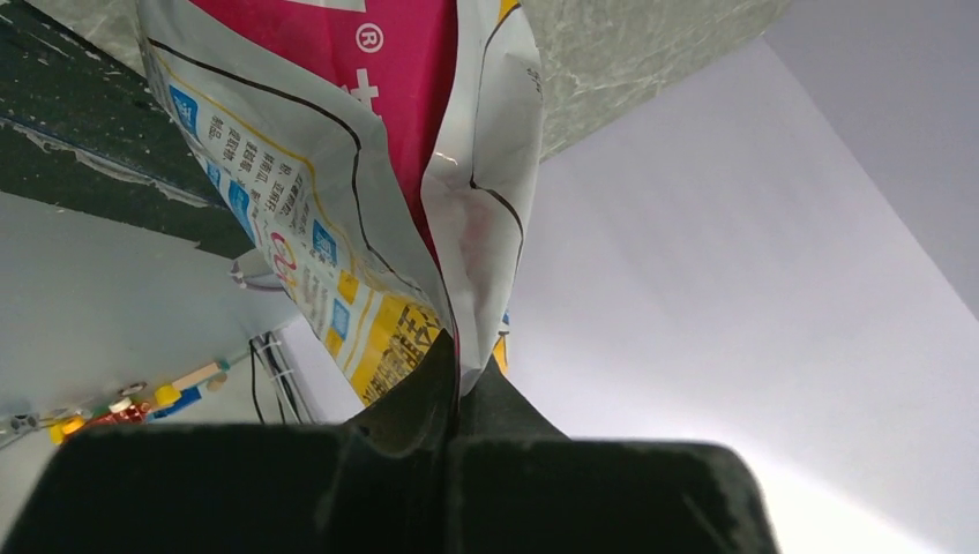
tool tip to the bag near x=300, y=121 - 8.4 centimeters
